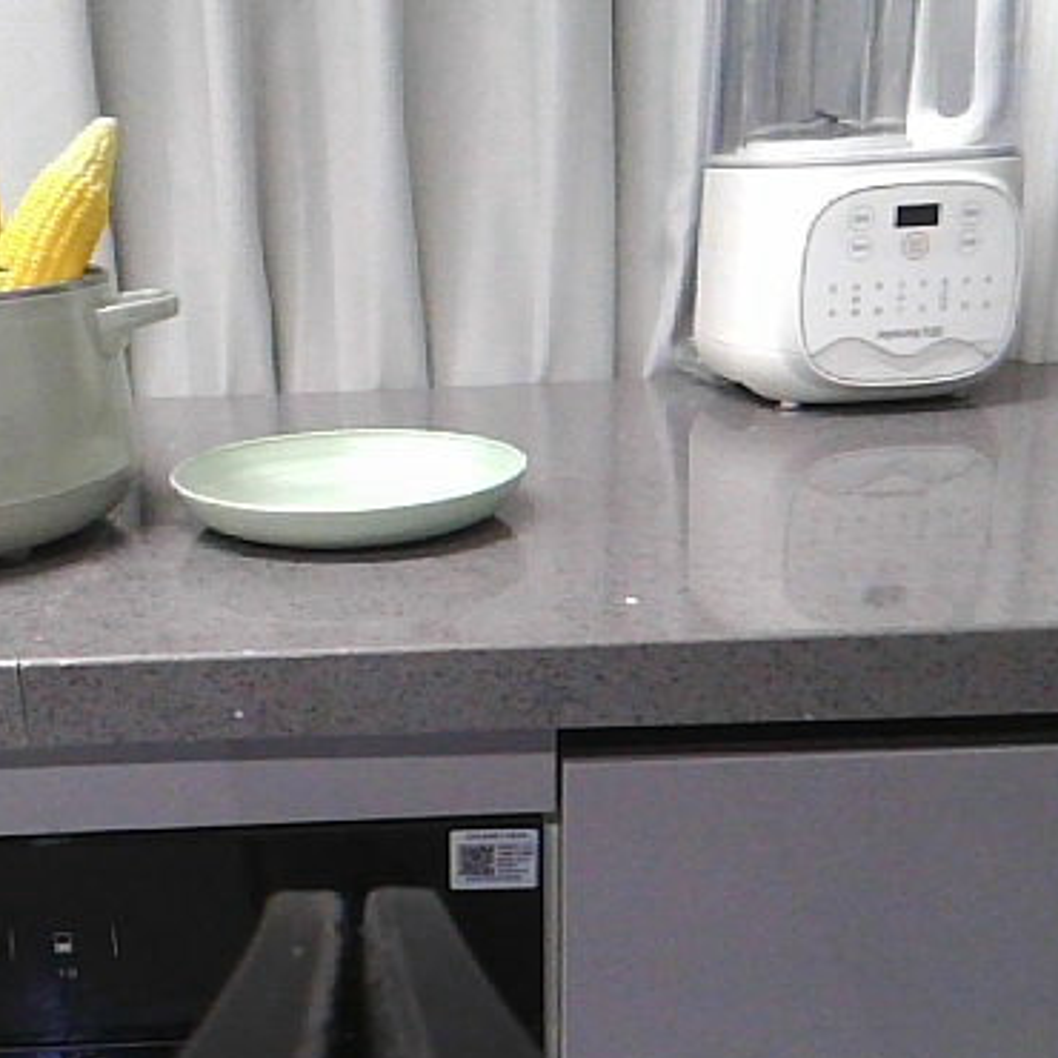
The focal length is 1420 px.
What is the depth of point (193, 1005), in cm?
68.2
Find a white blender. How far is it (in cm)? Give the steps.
Pixel: (862, 170)
Edges: (704, 201), (1019, 201)
Size in the image = 1019 − 704 = 315 px
Physical size ≈ 21.0 cm
Distance = focal length × physical size / size in the image = 1420 × 21.0 / 315 = 94.7 cm
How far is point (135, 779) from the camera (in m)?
0.622
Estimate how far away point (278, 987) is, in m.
0.099
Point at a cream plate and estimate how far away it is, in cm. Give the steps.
Pixel: (341, 487)
Edges: (175, 488), (513, 488)
Size in the image = 513 − 175 = 338 px
Physical size ≈ 18.4 cm
Distance = focal length × physical size / size in the image = 1420 × 18.4 / 338 = 77.3 cm
